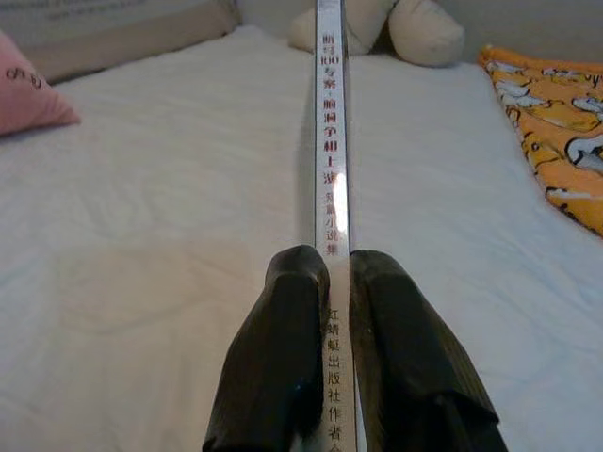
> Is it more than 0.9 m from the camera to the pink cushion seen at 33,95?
no
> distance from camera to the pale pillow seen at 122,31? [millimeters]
It's about 829 mm away.
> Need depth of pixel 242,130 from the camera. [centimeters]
It's 59.4 cm away.
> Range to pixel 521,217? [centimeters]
Its depth is about 45.3 cm.
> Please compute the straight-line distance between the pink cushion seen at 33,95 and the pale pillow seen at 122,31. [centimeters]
Approximately 40.7 cm.
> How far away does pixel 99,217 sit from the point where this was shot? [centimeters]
It's about 39.7 cm away.
